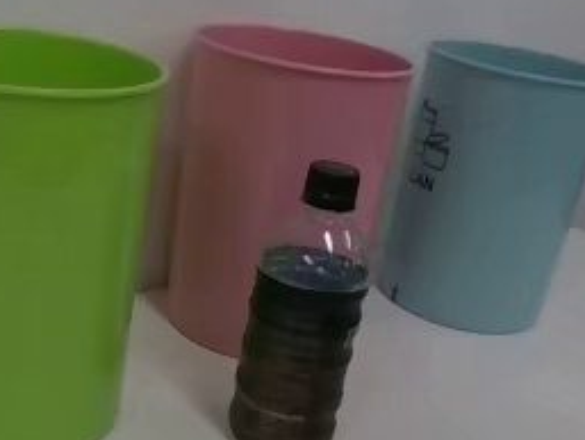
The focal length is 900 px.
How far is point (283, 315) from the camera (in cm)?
48.4
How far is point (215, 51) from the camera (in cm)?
57.3
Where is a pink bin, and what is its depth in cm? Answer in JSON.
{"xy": [269, 181], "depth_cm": 57.3}
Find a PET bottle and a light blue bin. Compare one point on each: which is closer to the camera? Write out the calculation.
PET bottle: pixel (299, 322), depth: about 48.3 cm
Light blue bin: pixel (492, 181), depth: about 67.5 cm
Depths: 48.3 < 67.5
Closer: PET bottle
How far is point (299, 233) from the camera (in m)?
0.483
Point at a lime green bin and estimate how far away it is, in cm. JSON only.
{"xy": [7, 242], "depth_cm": 43.2}
